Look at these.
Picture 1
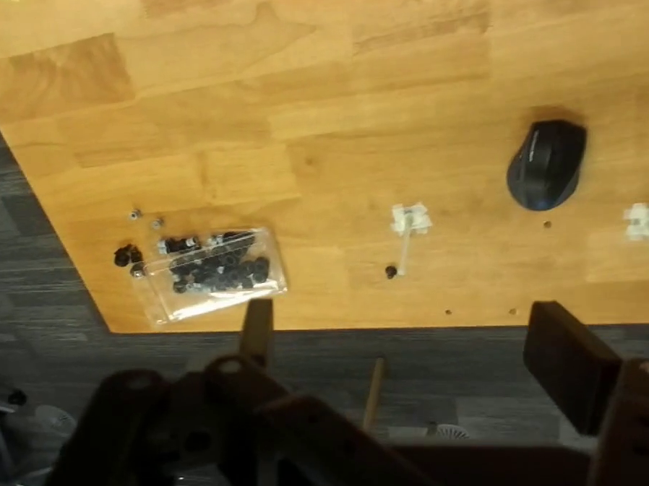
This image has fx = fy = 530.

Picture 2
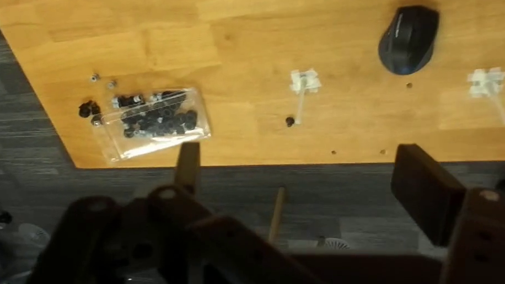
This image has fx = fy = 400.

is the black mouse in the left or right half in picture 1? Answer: Right.
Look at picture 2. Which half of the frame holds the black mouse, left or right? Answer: Right.
